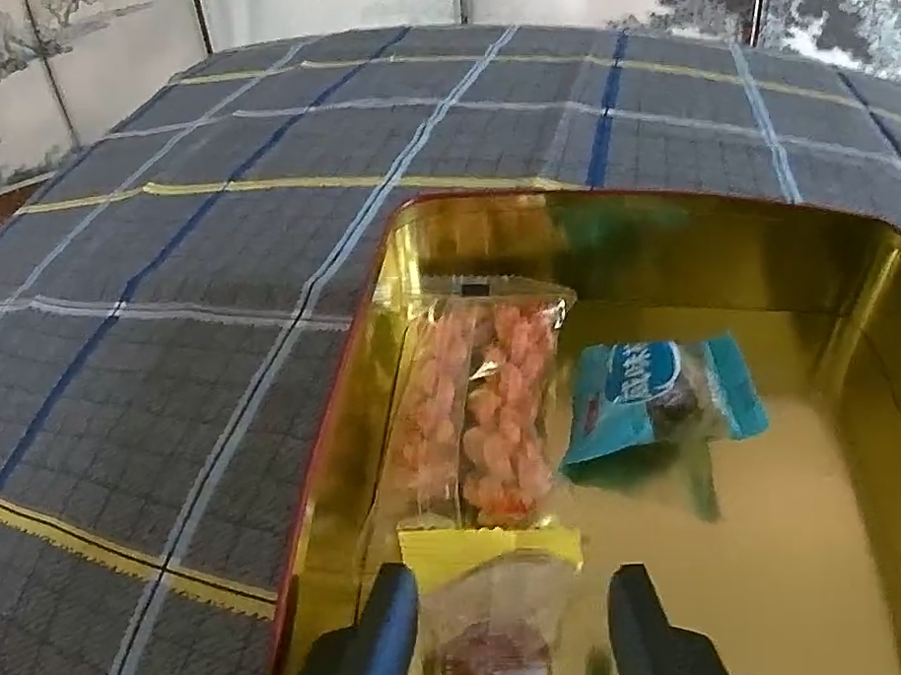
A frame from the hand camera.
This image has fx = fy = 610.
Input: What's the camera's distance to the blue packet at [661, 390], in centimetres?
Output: The camera is 16.1 cm from the blue packet at [661, 390].
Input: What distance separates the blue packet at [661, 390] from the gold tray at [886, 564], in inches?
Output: Around 3.4 in, point to point.
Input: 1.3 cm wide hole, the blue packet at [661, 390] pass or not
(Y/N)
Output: N
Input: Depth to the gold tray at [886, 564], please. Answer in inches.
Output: I'd say 6.0 in.
